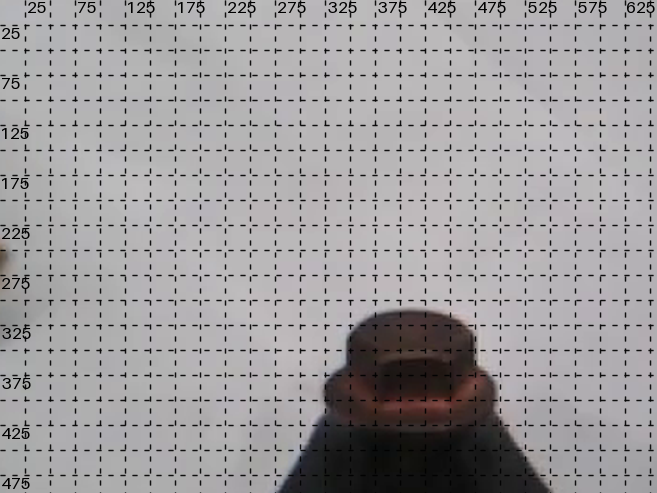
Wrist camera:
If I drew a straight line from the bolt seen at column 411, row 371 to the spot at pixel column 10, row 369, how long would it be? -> From the bolt seen at column 411, row 371 to the spot at pixel column 10, row 369 it is 29.4 cm.
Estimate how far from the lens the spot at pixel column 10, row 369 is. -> Looking through the camera, the spot at pixel column 10, row 369 is about 36.3 cm away.
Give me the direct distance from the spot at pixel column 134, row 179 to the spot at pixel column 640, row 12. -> As the crow flies, the spot at pixel column 134, row 179 to the spot at pixel column 640, row 12 is 33.9 cm.
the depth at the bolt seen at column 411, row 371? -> The bolt seen at column 411, row 371 has a depth from the camera of 10.0 cm.
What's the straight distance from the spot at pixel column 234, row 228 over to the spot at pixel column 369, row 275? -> Measured in 3D, the distance from the spot at pixel column 234, row 228 to the spot at pixel column 369, row 275 is 7.5 cm.
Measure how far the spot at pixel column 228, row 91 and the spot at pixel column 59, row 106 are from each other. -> The actual distance between the spot at pixel column 228, row 91 and the spot at pixel column 59, row 106 is close to 10.2 cm.
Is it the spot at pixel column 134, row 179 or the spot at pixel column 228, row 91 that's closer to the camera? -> From the camera's viewpoint, the closer of the spot at pixel column 134, row 179 and the spot at pixel column 228, row 91 is the spot at pixel column 134, row 179.
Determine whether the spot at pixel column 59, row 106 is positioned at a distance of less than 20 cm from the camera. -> Nope.
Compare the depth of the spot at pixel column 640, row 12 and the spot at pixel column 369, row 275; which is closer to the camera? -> Comparing the spot at pixel column 640, row 12 and the spot at pixel column 369, row 275, the smaller distance from the camera belongs to the spot at pixel column 369, row 275.
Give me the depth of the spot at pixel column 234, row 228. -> Relative to the camera, the spot at pixel column 234, row 228 sits at a depth of 46.2 cm.
